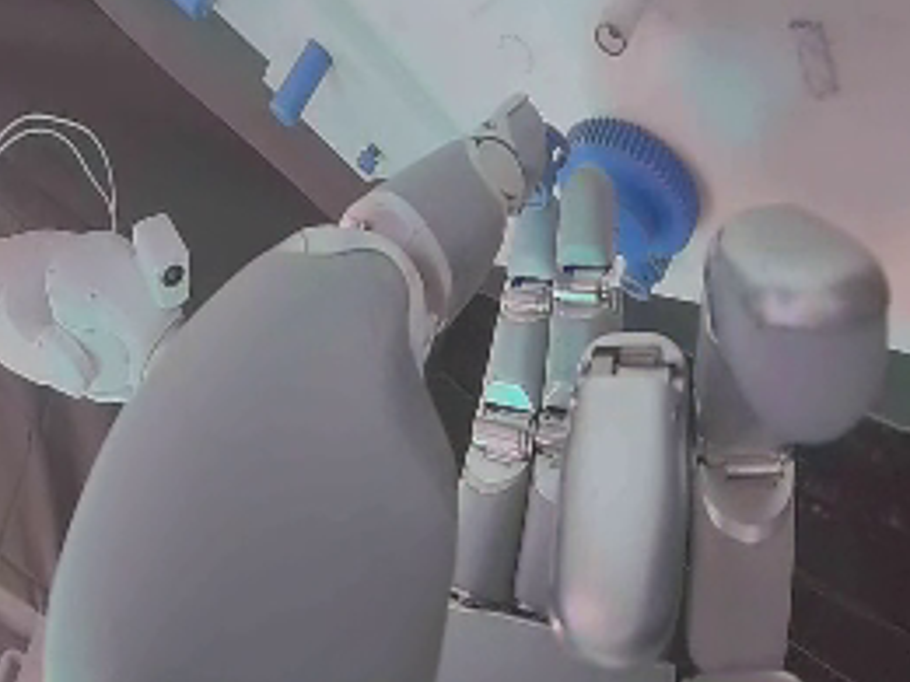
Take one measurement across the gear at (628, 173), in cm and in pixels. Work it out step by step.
Actual size ~ 5.2 cm
Edges: (597, 120), (674, 253)
Apparent size = sqrt((674 - 597)**2 + (253 - 120)**2) = 154 px
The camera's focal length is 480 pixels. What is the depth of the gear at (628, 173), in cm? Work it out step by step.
Distance = focal length * actual size / apparent size = 480 * 5.2 / 154 = 16.2 cm
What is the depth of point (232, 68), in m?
0.427
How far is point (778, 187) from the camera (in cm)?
12.9
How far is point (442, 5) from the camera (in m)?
0.167
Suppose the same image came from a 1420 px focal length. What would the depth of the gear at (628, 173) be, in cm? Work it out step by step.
Distance = focal length * actual size / apparent size = 1420 * 5.2 / 154 = 47.9 cm
